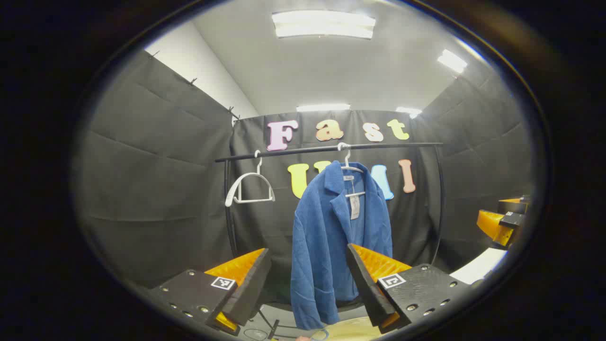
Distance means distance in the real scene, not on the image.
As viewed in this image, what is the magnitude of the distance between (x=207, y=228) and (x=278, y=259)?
0.571 m

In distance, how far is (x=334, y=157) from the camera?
3.686ft

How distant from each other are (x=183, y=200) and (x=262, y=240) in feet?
2.141

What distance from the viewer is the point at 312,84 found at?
2.182 meters

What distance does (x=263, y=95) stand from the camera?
241.2 cm

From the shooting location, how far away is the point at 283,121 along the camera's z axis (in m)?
1.336

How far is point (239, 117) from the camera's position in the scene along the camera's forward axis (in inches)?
57.63

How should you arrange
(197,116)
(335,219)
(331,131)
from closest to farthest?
(335,219) → (197,116) → (331,131)

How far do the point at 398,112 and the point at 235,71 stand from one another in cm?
232.0

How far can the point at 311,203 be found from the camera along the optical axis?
1.202 feet

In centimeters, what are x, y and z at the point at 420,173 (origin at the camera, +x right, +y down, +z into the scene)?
(87.3, 0.8, 87.7)

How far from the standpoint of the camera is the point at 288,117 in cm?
135.8

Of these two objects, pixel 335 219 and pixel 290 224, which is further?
pixel 290 224

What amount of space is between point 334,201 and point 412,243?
0.942 m

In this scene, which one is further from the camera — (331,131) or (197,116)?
(331,131)

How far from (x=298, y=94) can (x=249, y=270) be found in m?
2.923

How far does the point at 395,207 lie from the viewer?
2.899 feet

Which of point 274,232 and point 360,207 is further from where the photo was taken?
point 274,232

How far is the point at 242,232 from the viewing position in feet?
3.448

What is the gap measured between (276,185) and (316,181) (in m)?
0.779

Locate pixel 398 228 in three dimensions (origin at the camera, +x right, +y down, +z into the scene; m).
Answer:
(0.660, 0.446, 0.828)

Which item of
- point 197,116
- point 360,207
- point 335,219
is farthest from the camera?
point 197,116

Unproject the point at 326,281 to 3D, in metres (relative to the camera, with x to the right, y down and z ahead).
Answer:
(0.067, 0.348, 0.315)
